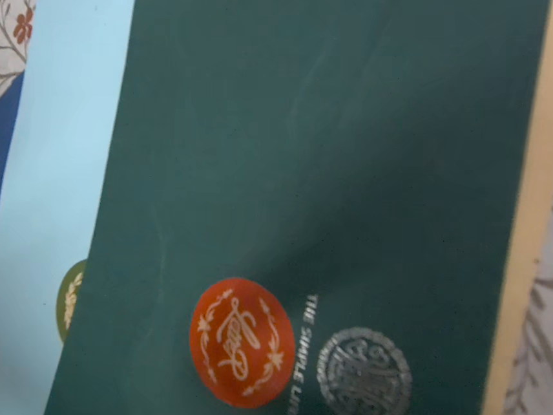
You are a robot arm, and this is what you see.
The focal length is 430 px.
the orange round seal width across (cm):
2.7
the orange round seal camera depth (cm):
10.8
